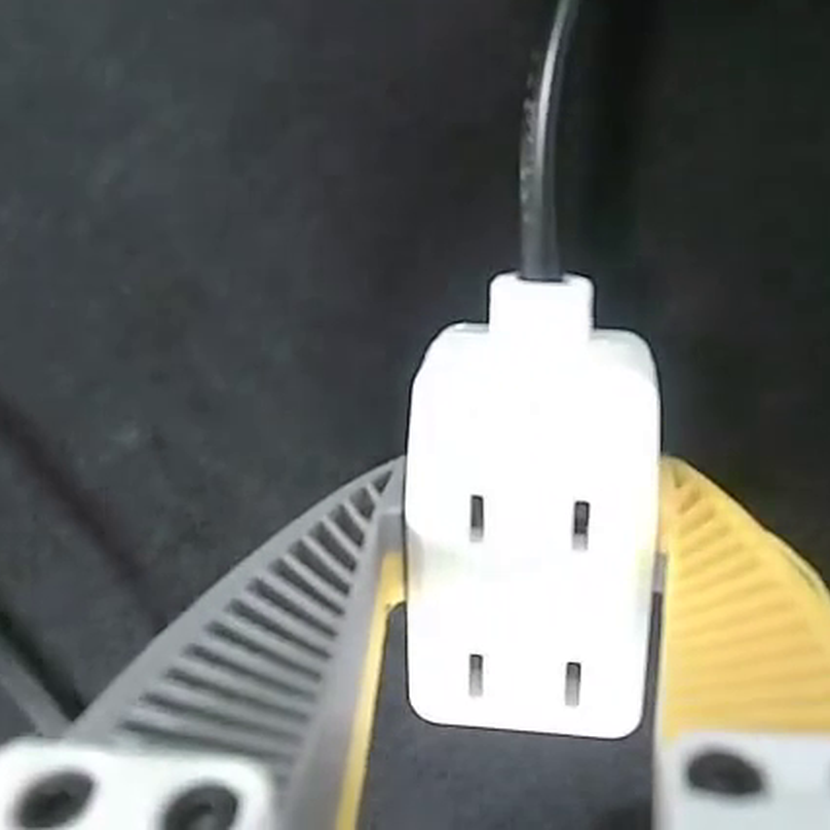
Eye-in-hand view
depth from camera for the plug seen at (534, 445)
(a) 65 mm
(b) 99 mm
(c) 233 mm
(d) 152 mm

(b)

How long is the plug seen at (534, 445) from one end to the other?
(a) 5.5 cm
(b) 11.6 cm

(a)

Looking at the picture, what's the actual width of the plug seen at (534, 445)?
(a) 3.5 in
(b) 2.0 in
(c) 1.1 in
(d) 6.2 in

(c)

